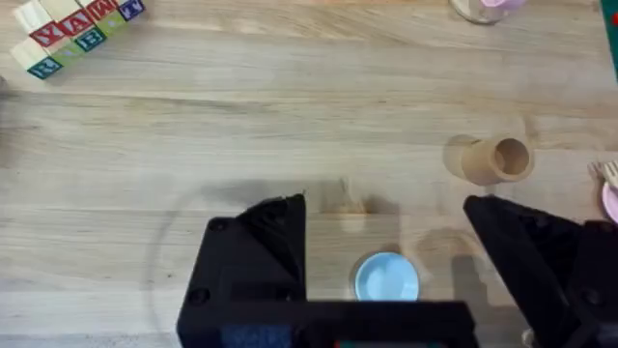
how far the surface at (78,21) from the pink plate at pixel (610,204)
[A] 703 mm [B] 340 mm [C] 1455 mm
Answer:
[A] 703 mm
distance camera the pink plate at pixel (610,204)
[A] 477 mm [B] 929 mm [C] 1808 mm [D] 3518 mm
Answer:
[A] 477 mm
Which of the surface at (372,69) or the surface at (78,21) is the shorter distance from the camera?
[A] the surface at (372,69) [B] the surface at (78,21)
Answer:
[B] the surface at (78,21)
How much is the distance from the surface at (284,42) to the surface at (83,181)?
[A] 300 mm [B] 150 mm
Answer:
[A] 300 mm
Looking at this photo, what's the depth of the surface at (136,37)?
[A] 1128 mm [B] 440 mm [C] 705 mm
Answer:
[B] 440 mm
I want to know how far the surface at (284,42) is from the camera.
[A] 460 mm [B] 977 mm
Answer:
[A] 460 mm
